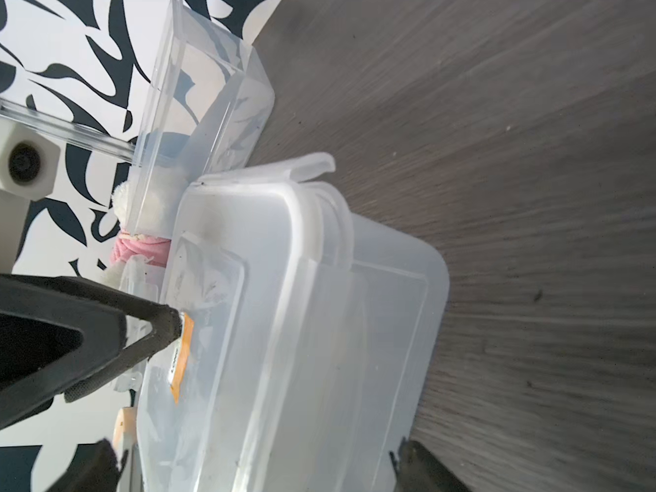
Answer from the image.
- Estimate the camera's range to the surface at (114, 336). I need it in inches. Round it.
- 4 inches.
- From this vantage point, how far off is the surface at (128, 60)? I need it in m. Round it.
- 0.50 meters.
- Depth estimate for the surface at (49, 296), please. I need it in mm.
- 108 millimeters.
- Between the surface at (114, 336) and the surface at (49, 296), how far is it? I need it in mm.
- 30 millimeters.
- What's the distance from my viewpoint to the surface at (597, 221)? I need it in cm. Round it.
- 11 centimeters.
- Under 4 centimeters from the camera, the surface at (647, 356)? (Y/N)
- N.
